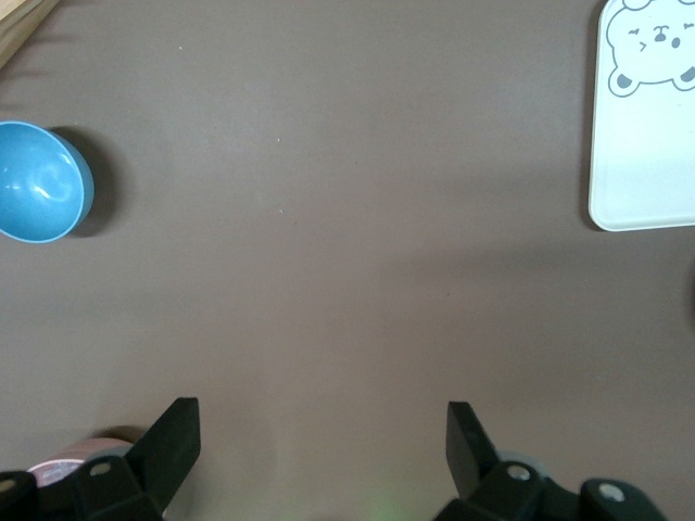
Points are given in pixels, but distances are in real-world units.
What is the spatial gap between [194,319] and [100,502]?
49.5 centimetres

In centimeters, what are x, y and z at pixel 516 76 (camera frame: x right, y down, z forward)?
(18.8, -21.5, 47.6)

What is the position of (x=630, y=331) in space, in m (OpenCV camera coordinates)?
(0.369, 0.088, 0.551)

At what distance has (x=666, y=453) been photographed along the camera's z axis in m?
0.60

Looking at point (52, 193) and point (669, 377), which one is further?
point (669, 377)

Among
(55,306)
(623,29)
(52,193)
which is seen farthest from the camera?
(55,306)

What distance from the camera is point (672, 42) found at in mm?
460

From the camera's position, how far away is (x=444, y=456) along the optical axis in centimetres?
60.7

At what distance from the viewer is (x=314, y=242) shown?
532 mm

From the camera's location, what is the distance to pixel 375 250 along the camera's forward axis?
53.2cm

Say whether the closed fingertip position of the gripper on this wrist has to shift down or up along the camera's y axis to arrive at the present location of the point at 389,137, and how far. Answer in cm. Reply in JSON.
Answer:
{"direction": "up", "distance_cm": 21.3}

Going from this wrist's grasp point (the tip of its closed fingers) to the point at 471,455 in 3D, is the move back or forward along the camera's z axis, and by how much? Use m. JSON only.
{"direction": "back", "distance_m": 0.047}

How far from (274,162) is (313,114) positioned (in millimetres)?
73

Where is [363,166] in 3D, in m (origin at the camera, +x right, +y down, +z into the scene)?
(0.015, -0.119, 0.506)

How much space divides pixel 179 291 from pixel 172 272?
0.086 feet

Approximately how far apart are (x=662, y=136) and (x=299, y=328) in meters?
0.50

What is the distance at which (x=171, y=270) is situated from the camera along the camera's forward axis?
1.792ft

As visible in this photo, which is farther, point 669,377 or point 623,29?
point 669,377

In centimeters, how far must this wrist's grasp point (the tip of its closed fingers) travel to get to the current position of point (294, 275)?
38.7

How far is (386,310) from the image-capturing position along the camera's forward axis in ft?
1.81

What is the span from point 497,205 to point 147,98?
1.439 ft

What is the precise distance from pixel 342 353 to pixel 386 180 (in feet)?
0.77

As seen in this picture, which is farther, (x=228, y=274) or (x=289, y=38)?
(x=228, y=274)

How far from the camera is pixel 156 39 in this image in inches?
18.76

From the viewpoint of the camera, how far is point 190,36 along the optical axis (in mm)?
475

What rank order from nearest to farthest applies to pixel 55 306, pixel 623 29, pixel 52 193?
pixel 623 29 → pixel 52 193 → pixel 55 306

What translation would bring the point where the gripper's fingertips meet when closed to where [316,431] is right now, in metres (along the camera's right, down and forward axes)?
(-0.039, 0.176, 0.438)
